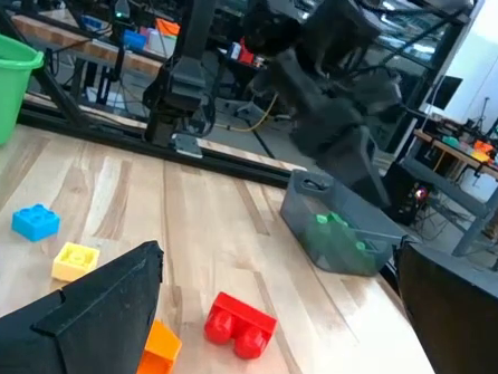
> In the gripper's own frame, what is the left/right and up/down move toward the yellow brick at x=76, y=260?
6.9 inches to the left, 4.7 inches down
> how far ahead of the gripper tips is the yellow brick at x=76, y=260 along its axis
8.0 inches
